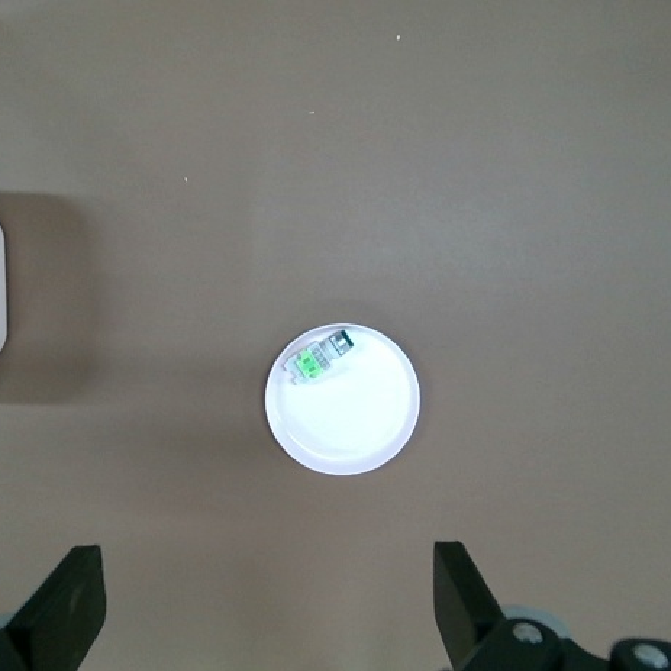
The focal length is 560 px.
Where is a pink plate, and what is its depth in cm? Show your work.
Location: (345, 421)
Edge pixels: (288, 345), (396, 453)
Span in pixels = √((396 − 288)² + (453 − 345)²) = 153 px
Physical span ≈ 18.5 cm
Depth = focal length × physical span / span in pixels = 560 × 18.5 / 153 = 67.7 cm
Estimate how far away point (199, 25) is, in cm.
64.1
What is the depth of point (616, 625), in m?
0.710
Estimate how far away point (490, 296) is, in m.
0.667
